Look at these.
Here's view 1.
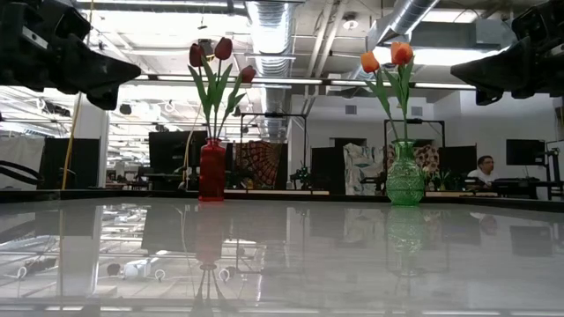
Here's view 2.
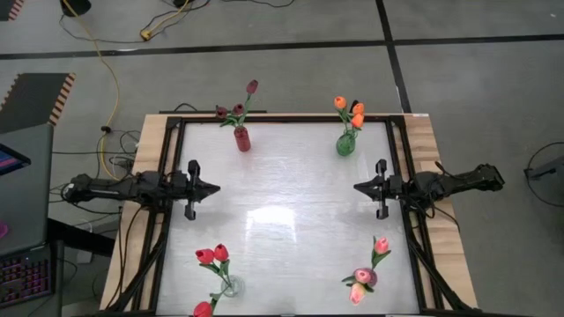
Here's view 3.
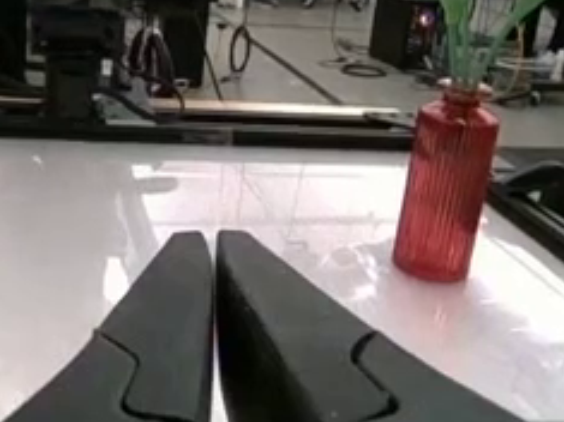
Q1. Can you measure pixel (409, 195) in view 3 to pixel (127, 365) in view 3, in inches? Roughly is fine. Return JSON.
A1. {"value_in": 20}

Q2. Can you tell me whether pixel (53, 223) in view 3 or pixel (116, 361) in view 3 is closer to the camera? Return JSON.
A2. {"value": "pixel (116, 361) in view 3"}

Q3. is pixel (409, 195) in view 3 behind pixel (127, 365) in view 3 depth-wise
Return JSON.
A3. {"value": true}

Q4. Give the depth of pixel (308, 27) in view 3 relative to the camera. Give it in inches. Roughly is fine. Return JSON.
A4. {"value_in": 237}

